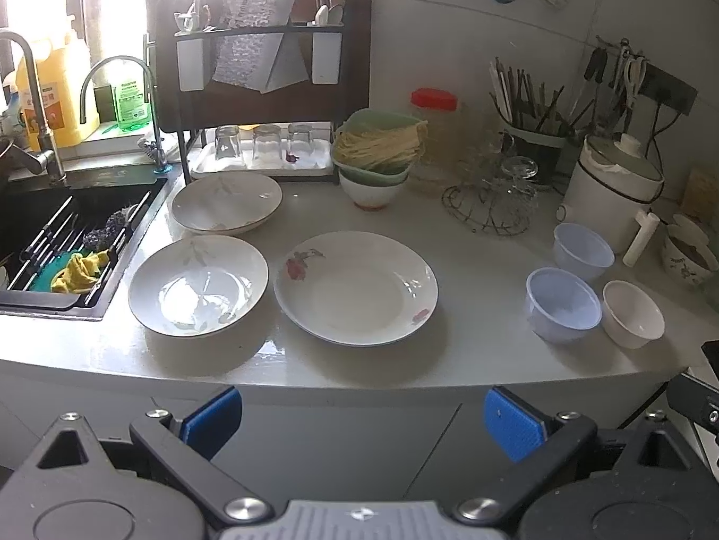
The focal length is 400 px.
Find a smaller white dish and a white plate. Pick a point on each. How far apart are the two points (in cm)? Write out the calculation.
Smaller white dish: pixel (221, 203), depth ≈ 64.6 cm
White plate: pixel (351, 287), depth ≈ 52.3 cm
Gap across the image ≈ 27.2 cm
Depth gap = 64.6 - 52.3 = 12.3 cm
Distance = √(gap across the image² + depth gap²) = √(27.2² + 12.3²) = 29.9 cm
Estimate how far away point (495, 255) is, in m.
0.613
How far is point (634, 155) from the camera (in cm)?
57.1
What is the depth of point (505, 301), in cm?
54.3
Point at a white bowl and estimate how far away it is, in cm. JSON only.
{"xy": [643, 325], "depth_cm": 51.0}
